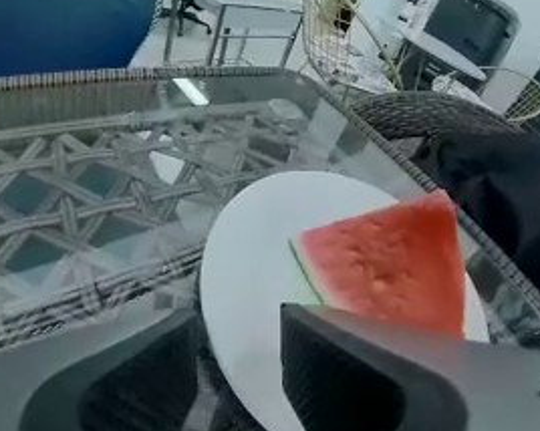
camera-to-watermelon slice at pixel column 393, row 264 distance - 12.0 centimetres.
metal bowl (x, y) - Not in frame.
